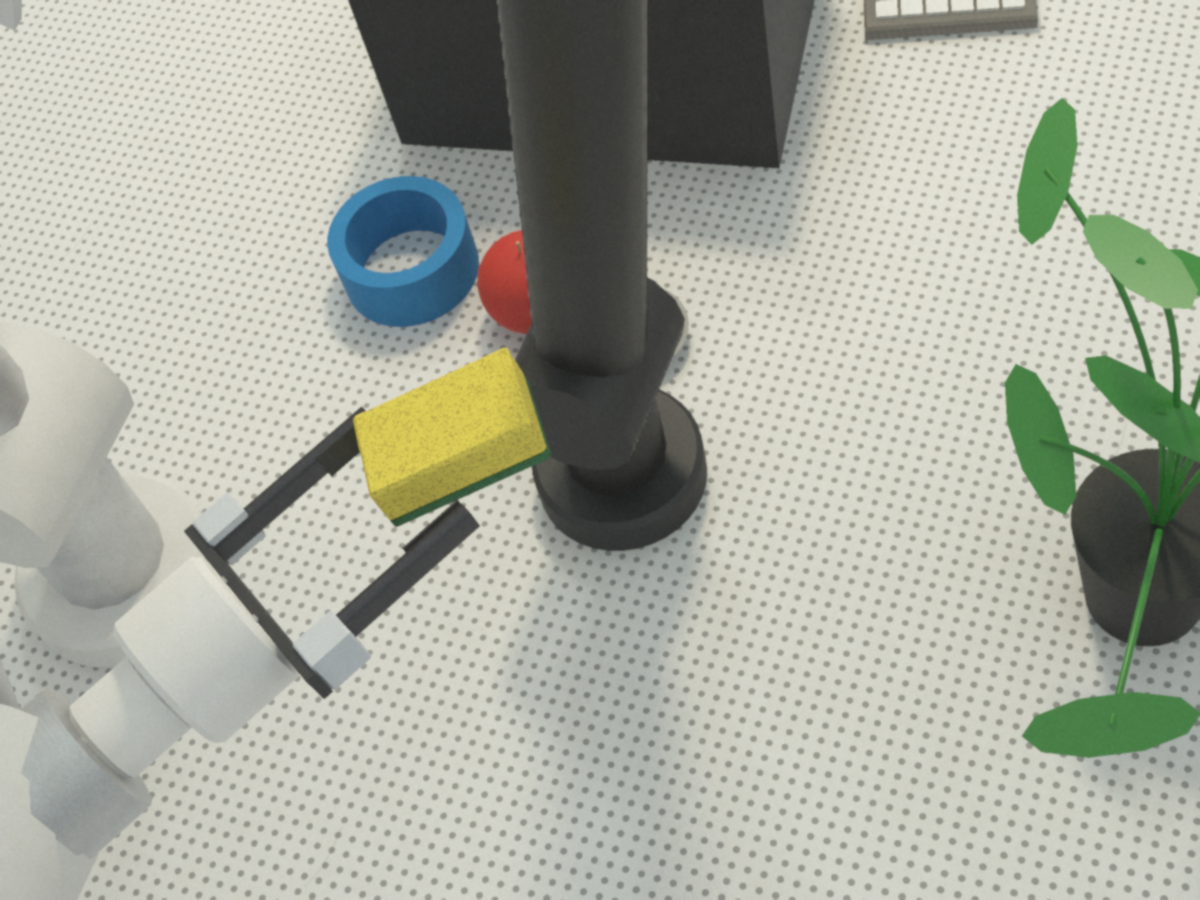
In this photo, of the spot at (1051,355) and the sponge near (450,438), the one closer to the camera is the sponge near (450,438).
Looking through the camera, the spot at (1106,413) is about 44.1in away.
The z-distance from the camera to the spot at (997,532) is 42.8in.
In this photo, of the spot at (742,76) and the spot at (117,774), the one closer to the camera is the spot at (117,774).
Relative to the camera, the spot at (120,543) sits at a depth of 42.7in.
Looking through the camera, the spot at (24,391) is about 38.7in away.
